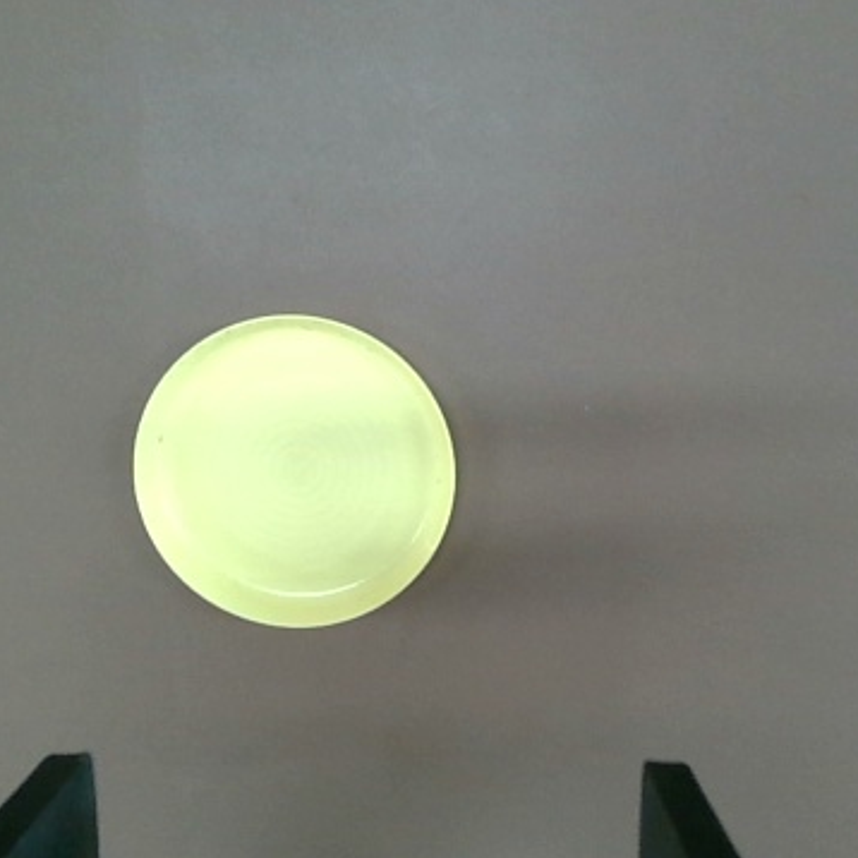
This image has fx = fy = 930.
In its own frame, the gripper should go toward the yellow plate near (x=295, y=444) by 68mm left and 14mm up.
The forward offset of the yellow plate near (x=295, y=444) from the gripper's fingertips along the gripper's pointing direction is 385mm.
